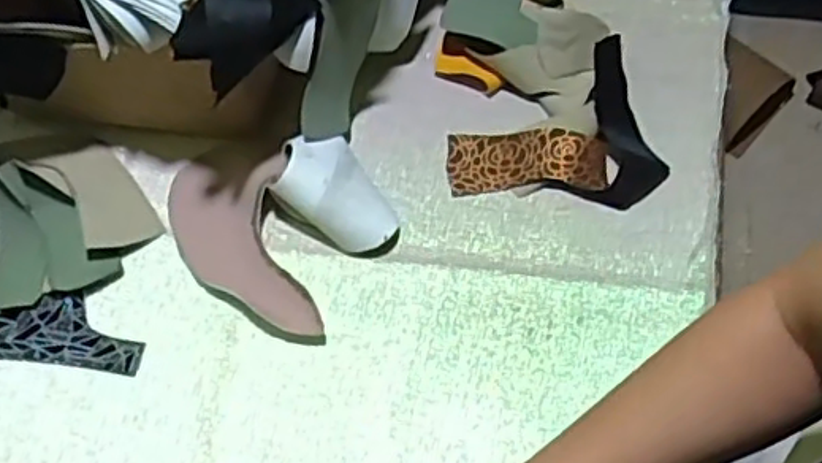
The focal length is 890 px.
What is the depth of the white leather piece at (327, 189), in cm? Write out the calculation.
Opposite edges: (294, 138), (371, 255)
Real size ≈ 10.2 cm
Apparent size = √((371 − 294)² + (255 − 138)²) = 140 px
Distance from the camera = focal length × real size ÷ apparent size = 890 × 10.2 ÷ 140 = 64.8 cm
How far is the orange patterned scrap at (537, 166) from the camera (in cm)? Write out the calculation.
Opposite edges: (446, 164), (606, 157)
Real size ≈ 12.2 cm
Apparent size = √((606 − 446)² + (164 − 157)²) = 160 px
Distance from the camera = focal length × real size ÷ apparent size = 890 × 12.2 ÷ 160 = 67.9 cm
